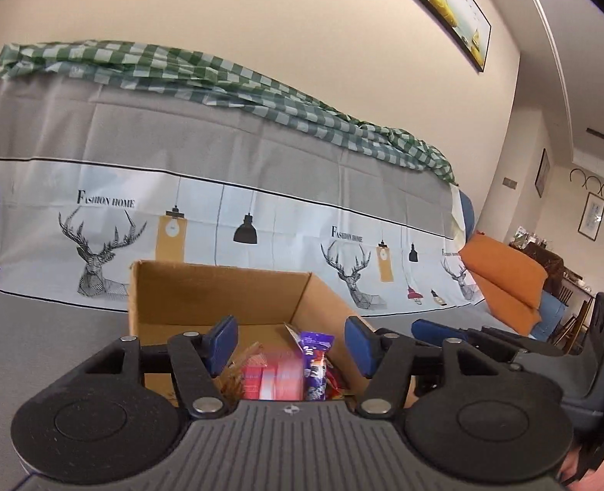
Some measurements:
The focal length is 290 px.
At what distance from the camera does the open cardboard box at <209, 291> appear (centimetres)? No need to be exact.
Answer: The open cardboard box at <209, 291> sits about 38 cm away.
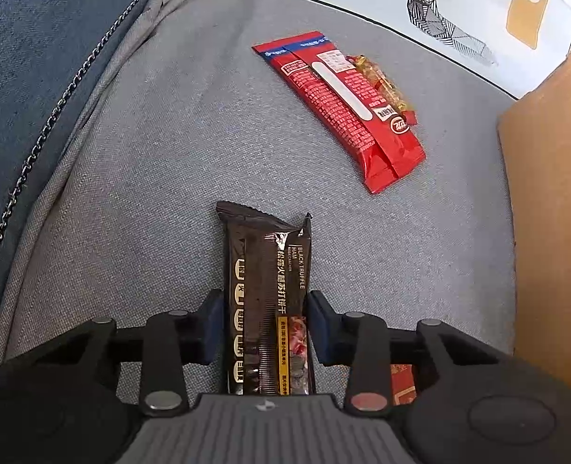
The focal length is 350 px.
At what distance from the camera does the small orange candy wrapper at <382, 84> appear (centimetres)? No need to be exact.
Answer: The small orange candy wrapper at <382, 84> sits about 24 cm away.
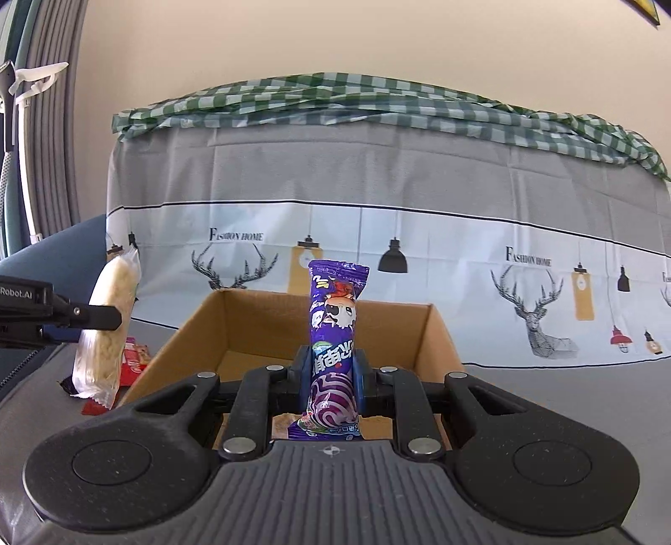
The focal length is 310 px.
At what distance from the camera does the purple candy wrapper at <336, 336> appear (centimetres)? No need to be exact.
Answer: The purple candy wrapper at <336, 336> sits about 14 cm away.
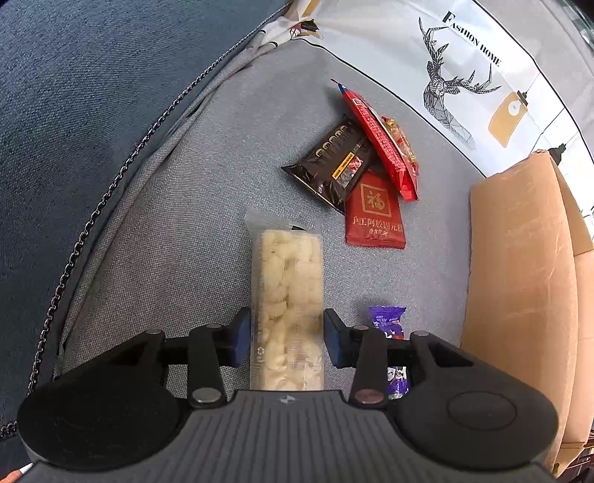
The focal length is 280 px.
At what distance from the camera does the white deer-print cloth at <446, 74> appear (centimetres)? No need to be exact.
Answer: The white deer-print cloth at <446, 74> sits about 34 cm away.
